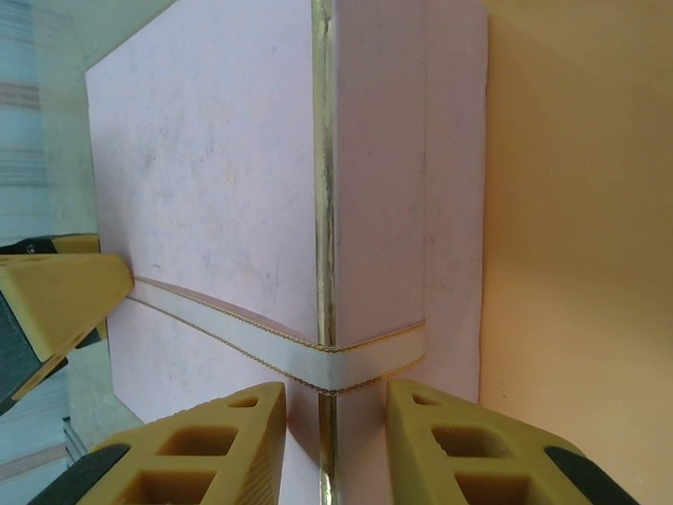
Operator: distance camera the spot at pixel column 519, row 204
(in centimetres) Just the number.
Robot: 12.1
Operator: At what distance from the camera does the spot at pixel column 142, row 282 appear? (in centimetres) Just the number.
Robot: 15.9
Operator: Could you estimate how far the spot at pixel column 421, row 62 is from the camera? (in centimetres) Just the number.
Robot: 9.6
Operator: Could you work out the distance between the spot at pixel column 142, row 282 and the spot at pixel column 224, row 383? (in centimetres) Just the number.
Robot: 6.5
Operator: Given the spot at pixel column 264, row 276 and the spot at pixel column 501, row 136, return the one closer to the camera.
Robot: spot at pixel column 264, row 276
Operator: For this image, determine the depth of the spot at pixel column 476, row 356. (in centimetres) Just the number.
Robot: 13.2
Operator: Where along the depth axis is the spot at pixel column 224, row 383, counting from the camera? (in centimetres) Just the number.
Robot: 11.8
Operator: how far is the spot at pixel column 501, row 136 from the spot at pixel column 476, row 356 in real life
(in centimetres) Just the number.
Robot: 6.8
